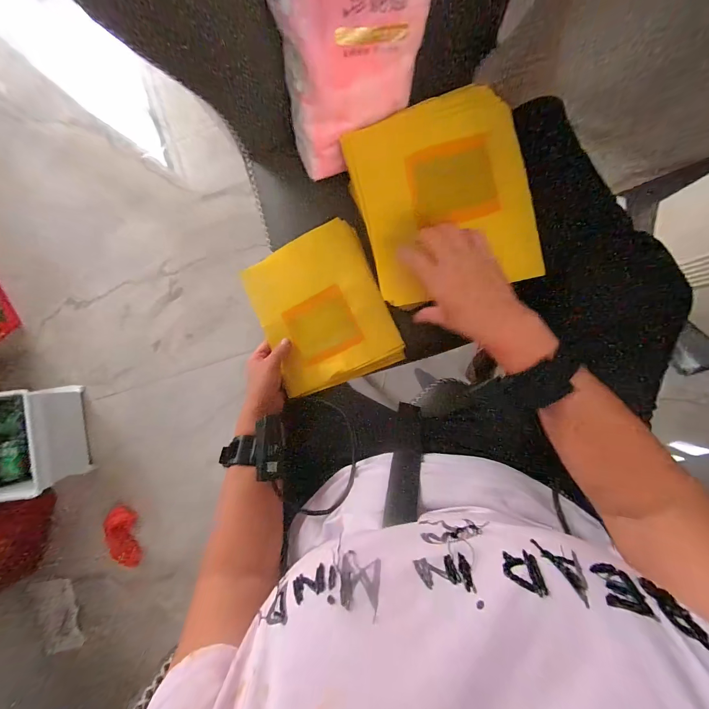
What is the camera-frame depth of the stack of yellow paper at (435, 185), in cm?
39.2
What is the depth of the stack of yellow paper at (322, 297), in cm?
47.1
